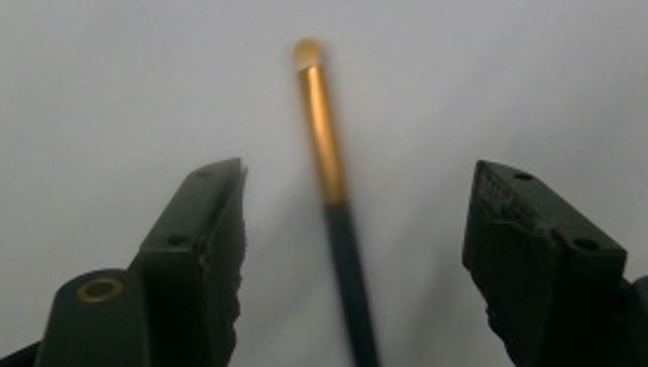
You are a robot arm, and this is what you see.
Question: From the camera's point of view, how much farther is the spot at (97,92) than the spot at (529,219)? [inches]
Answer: 2.2

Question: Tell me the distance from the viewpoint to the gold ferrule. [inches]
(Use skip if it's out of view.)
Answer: 5.5

